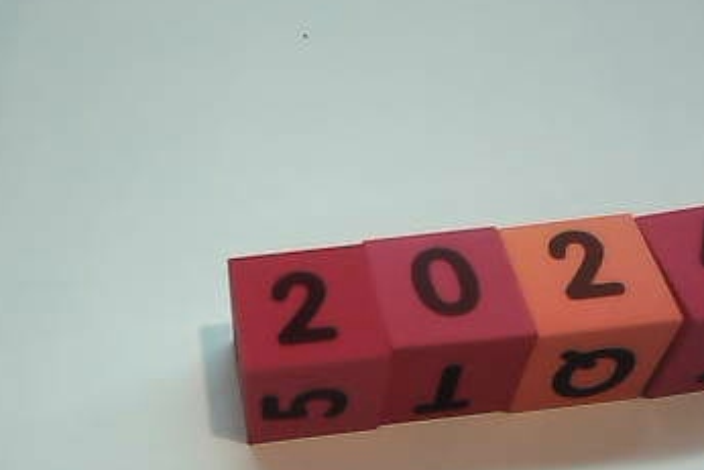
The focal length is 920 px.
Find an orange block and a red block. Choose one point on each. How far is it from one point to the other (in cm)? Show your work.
Orange block: pixel (601, 304), depth ≈ 32.0 cm
Red block: pixel (452, 304), depth ≈ 32.1 cm
Difference in the image plane ≈ 5.1 cm
Depth difference = 32.1 - 32.0 = 0.1 cm
Straight-line distance = sqrt(difference in the image plane^2 + depth difference^2) = sqrt(5.1^2 + 0.1^2) = 5.1 cm
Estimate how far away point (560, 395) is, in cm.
34.7
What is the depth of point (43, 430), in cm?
35.3
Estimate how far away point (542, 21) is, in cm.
49.7
